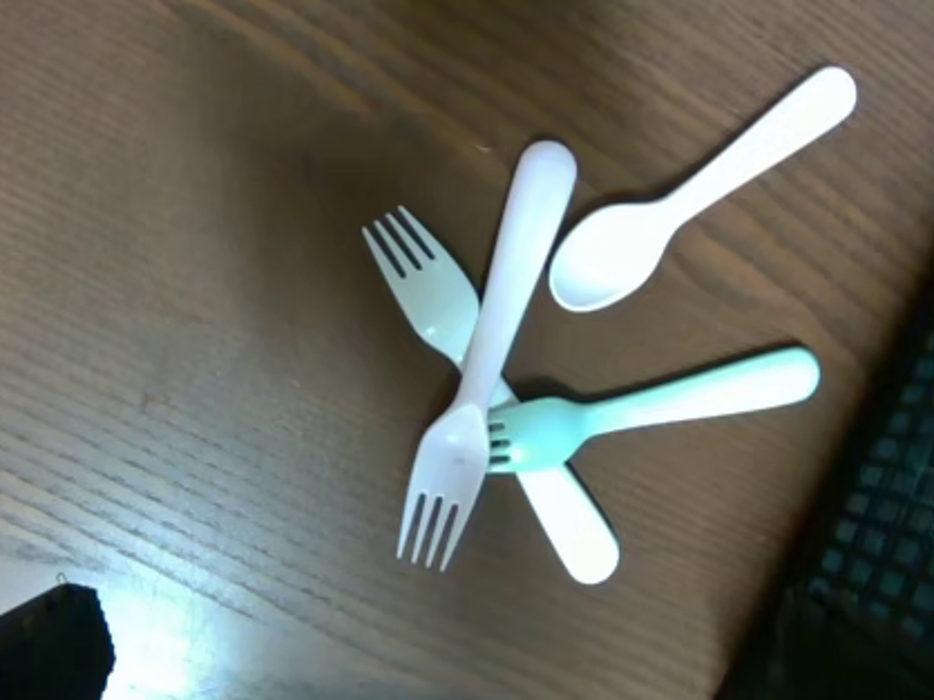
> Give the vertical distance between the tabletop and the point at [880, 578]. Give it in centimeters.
Around 5.1 cm
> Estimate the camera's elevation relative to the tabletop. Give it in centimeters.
Around 26.2 cm
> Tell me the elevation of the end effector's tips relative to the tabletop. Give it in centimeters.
Around 17.1 cm
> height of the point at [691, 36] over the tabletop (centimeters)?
Around 0.0 cm
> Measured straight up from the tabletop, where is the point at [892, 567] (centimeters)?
Around 5.3 cm
